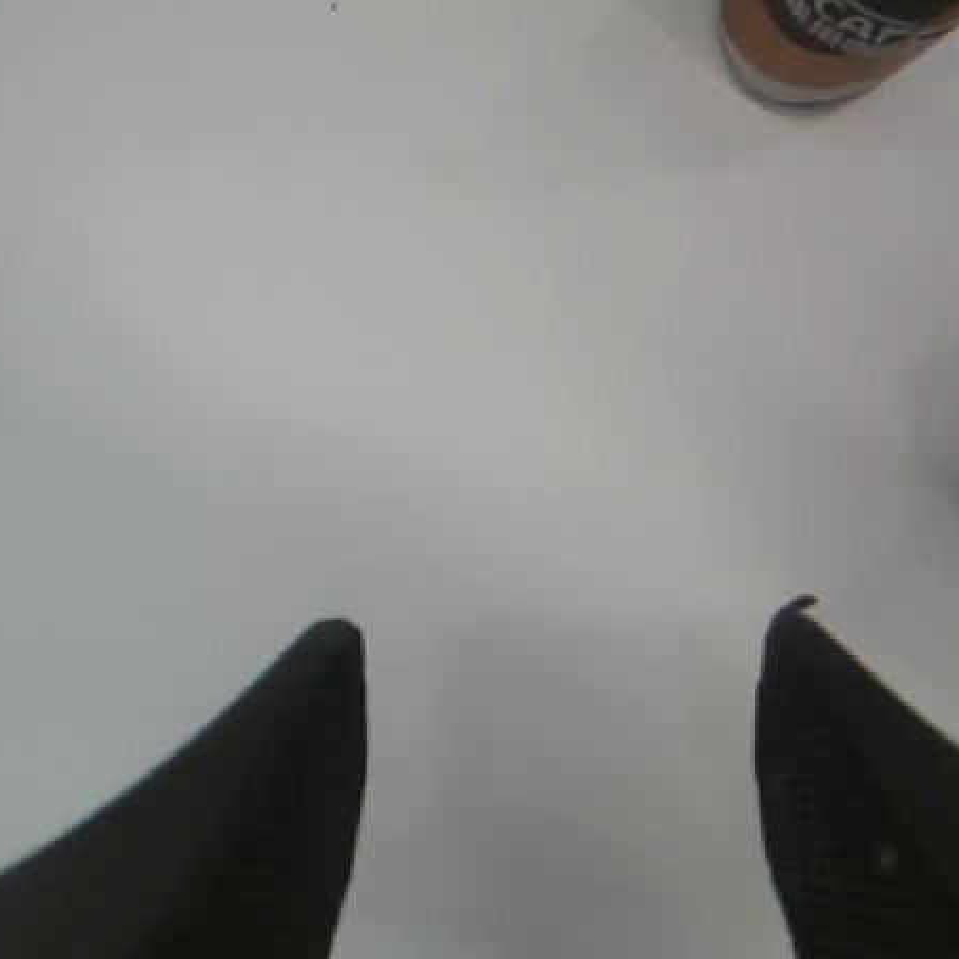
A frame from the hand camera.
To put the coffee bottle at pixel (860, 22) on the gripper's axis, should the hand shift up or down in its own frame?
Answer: Up
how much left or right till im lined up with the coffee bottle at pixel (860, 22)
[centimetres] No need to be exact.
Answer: Right: 7cm
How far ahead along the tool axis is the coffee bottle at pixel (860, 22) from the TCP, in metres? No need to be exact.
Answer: About 0.17m
